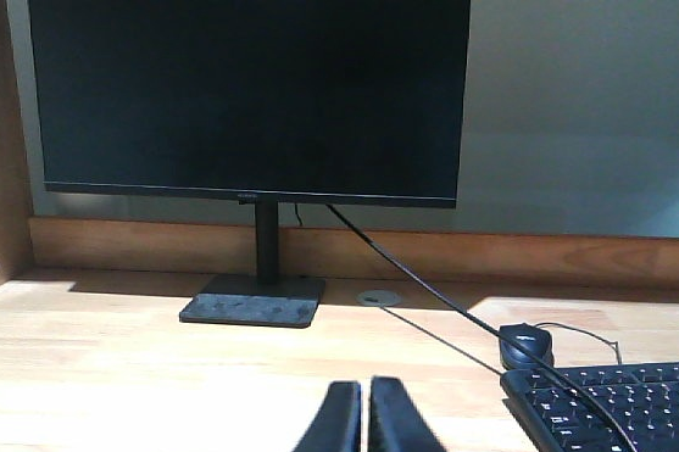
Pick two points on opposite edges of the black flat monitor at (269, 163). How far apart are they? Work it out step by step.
Real size ≈ 53.1 cm
Edge pixels: (44, 163), (458, 163)
Size in pixels = 458 - 44 = 414 px
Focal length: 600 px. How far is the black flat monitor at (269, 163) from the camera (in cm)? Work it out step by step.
Distance from the camera = focal length · real size / size in pixels = 600 · 53.1 / 414 = 77.0 cm
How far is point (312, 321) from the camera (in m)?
0.804
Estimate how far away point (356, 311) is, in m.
0.843
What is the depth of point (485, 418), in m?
0.596
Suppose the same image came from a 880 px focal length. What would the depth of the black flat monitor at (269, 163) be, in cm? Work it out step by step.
Distance from the camera = focal length · real size / size in pixels = 880 · 53.1 / 414 = 112.9 cm
